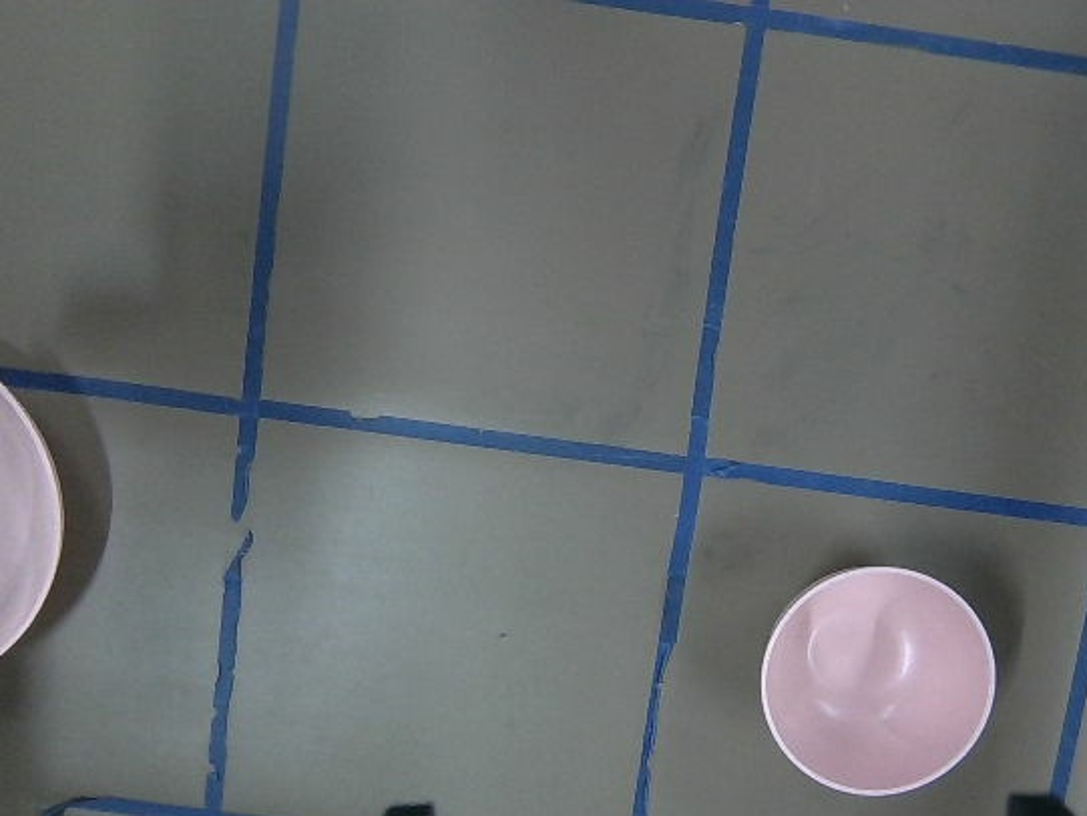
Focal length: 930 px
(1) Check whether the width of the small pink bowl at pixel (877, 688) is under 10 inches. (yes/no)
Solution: Yes
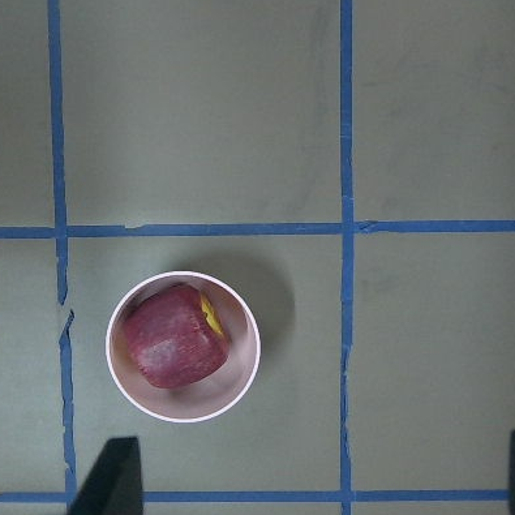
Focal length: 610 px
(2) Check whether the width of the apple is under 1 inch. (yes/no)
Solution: No
